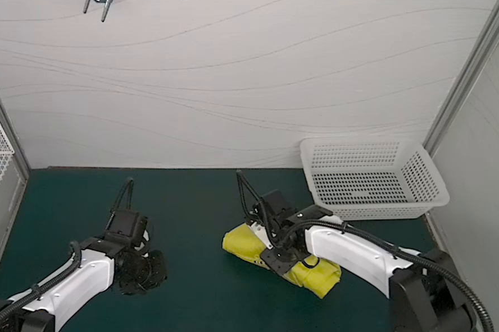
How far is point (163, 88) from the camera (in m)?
1.079
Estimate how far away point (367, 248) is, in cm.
59.3
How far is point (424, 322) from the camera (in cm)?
50.8
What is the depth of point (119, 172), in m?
1.274
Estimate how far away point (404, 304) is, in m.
0.511
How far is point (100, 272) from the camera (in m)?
0.616
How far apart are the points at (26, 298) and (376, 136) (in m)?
1.021
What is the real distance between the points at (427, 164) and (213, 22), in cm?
69.1
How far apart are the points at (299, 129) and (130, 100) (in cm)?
48.2
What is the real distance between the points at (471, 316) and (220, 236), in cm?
59.3
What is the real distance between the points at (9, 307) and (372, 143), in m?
1.052
